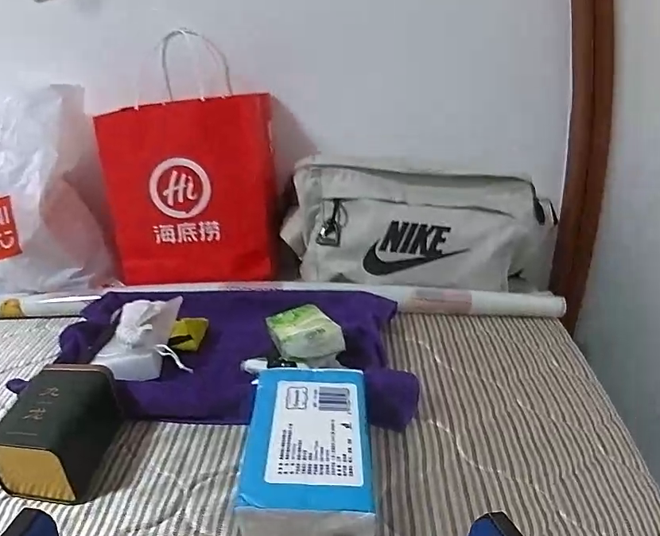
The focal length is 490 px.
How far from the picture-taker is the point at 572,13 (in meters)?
0.647

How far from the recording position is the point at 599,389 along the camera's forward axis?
49.7 centimetres

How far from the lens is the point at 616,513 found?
32.8cm

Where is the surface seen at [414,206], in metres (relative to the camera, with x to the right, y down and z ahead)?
(0.112, -0.084, 0.646)

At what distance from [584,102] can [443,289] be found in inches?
15.63

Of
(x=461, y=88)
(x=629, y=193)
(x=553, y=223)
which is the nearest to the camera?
(x=629, y=193)

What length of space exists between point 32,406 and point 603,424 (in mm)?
553

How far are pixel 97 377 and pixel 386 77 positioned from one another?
575 millimetres

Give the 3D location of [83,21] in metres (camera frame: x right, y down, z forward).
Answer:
(-0.359, -0.411, 0.635)

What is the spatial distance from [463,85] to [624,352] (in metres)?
0.464

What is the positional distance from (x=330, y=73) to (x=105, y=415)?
0.562 m

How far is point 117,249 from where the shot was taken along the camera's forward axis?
0.729m

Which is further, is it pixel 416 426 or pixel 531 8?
pixel 531 8

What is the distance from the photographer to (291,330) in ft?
1.460

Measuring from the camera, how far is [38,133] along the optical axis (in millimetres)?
588

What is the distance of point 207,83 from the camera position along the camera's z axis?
69.4 centimetres

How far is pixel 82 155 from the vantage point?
654 millimetres

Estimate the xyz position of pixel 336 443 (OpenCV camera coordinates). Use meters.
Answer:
(0.006, 0.121, 0.326)

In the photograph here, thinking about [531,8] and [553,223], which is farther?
[553,223]

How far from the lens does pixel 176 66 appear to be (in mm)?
681

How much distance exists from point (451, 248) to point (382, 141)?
210mm

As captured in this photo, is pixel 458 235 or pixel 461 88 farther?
pixel 461 88

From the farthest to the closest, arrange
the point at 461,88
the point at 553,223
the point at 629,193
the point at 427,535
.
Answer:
1. the point at 553,223
2. the point at 461,88
3. the point at 629,193
4. the point at 427,535
